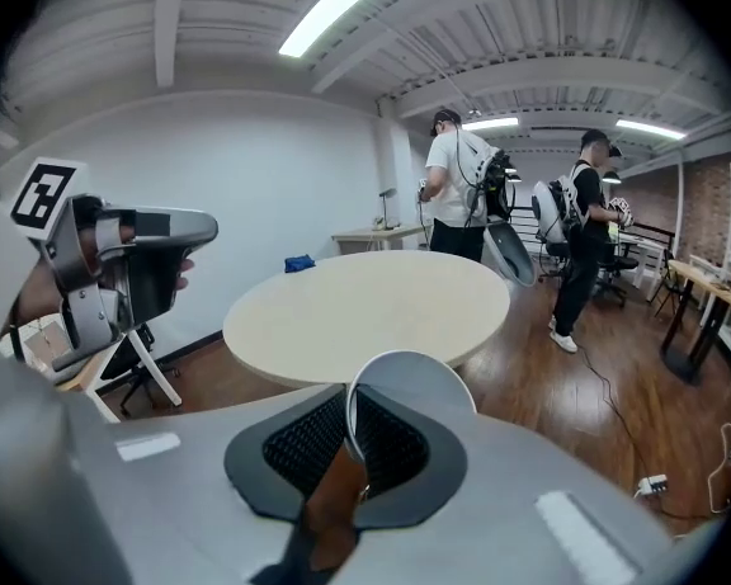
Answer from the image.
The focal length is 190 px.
(1) Check which of the point at (265, 348) and the point at (198, 291) is farther from the camera.
Solution: the point at (198, 291)
(2) For my depth test, please say which of the point at (272, 312) and the point at (222, 218) is the farther object.
Solution: the point at (222, 218)
(3) Give the depth of the point at (226, 358) relative to the camera. Report lengths in m.
Solution: about 1.5 metres
(4) camera distance: the point at (458, 282) less than the point at (199, 335)? Answer yes or no.
Solution: yes
(5) In three-dimensional space, how far apart are the point at (226, 358) and the point at (199, 335)? Report lengths in m.
Solution: about 0.5 metres
